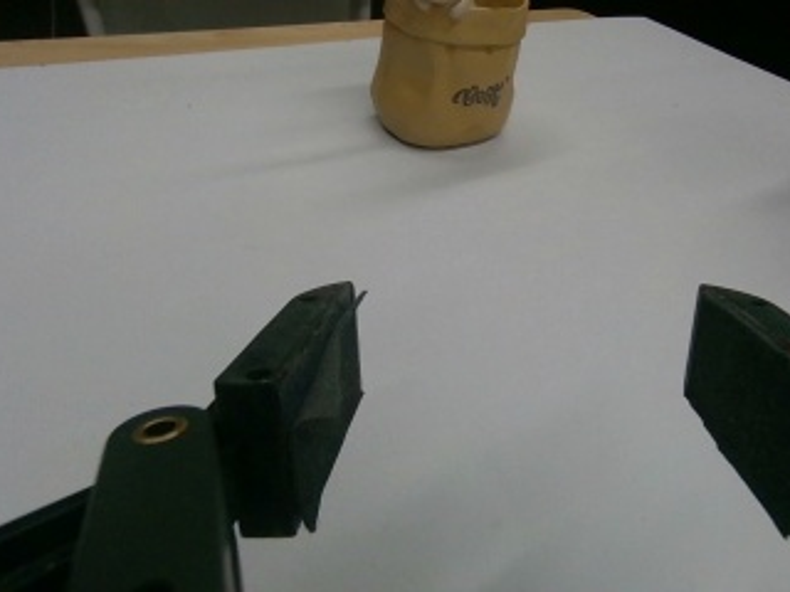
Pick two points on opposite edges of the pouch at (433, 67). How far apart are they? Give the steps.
Actual size ≈ 7.6 cm
Endpoints: (378, 58), (512, 80)
Size in pixels = sqrt((512 - 378)^2 + (80 - 58)^2) = 136 px
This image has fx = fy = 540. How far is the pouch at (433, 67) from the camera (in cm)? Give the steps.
Depth = focal length * actual size / size in pixels = 540 * 7.6 / 136 = 30.2 cm
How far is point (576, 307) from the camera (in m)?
0.23
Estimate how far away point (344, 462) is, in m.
0.16
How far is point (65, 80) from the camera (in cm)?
30.8
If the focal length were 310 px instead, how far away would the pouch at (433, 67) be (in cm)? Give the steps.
Depth = focal length * actual size / size in pixels = 310 * 7.6 / 136 = 17.3 cm
